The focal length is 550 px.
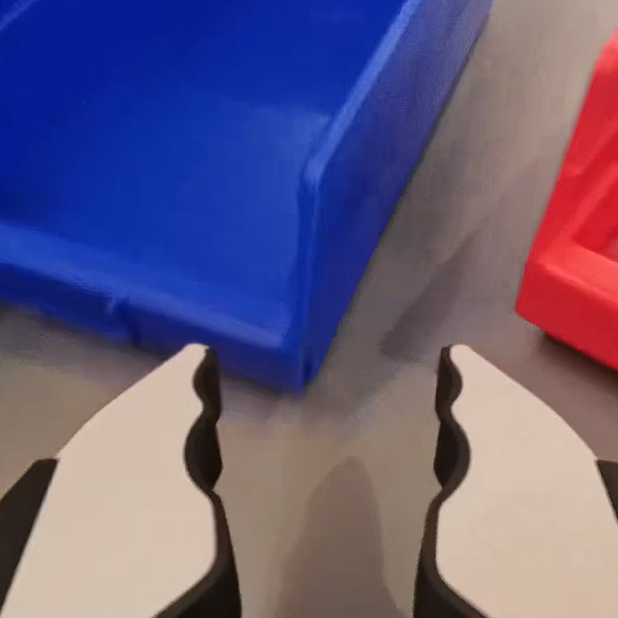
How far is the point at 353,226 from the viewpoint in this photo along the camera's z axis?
0.175 m

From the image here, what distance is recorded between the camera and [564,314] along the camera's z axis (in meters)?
0.165

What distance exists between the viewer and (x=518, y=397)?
0.338ft

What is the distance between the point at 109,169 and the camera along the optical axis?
11.43 inches

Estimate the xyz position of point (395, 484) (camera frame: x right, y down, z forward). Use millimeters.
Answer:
(31, 61, 178)

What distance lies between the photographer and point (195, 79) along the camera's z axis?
0.328m

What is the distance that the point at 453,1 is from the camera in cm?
21.3

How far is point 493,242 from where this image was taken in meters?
0.239

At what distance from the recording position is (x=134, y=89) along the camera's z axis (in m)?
0.328

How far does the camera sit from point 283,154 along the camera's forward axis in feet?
0.933
